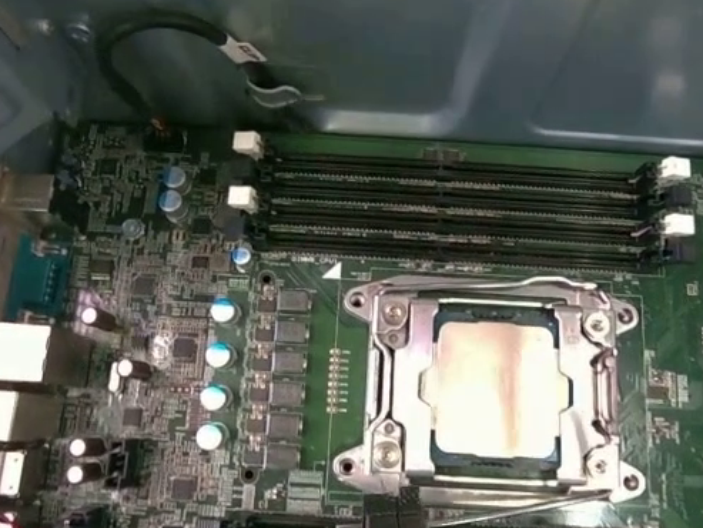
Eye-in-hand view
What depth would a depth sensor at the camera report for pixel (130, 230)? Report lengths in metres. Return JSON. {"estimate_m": 0.20}
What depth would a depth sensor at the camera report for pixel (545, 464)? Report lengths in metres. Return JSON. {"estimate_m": 0.18}
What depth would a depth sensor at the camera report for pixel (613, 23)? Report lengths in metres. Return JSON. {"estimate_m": 0.15}
